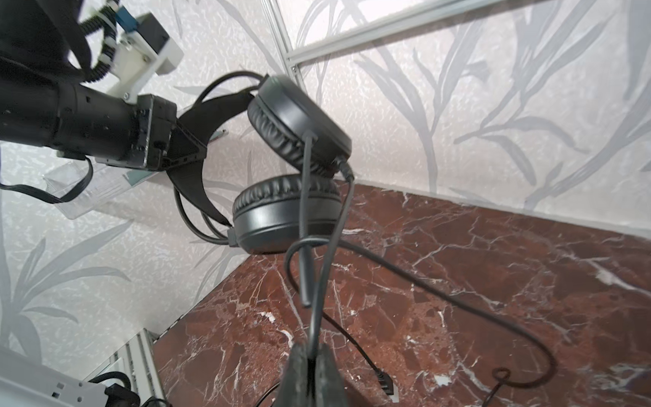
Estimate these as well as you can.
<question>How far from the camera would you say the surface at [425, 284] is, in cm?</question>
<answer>48.5 cm.</answer>
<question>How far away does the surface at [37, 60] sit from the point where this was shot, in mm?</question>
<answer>166 mm.</answer>
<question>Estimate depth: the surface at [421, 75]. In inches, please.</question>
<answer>22.9 in.</answer>
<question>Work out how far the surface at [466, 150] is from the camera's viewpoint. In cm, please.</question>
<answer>61.1 cm.</answer>
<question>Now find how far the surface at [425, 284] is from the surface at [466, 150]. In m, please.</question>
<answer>0.311 m.</answer>
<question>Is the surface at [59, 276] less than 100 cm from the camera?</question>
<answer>Yes.</answer>
